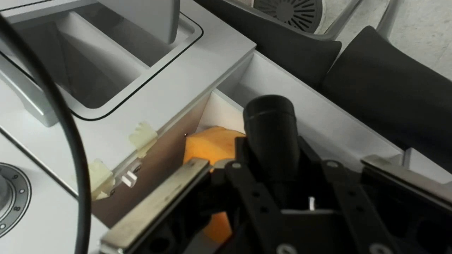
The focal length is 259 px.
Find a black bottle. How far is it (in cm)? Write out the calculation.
Location: (270, 124)
Edge pixels: (248, 141), (298, 136)
Apparent size = sqrt((298 - 248)**2 + (141 - 136)**2) = 50 px
Physical size ~ 2.8 cm
Distance from the camera = focal length * physical size / apparent size = 259 * 2.8 / 50 = 14.5 cm
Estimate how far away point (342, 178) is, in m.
0.109
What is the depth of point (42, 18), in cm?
30.1
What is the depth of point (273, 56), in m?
0.426
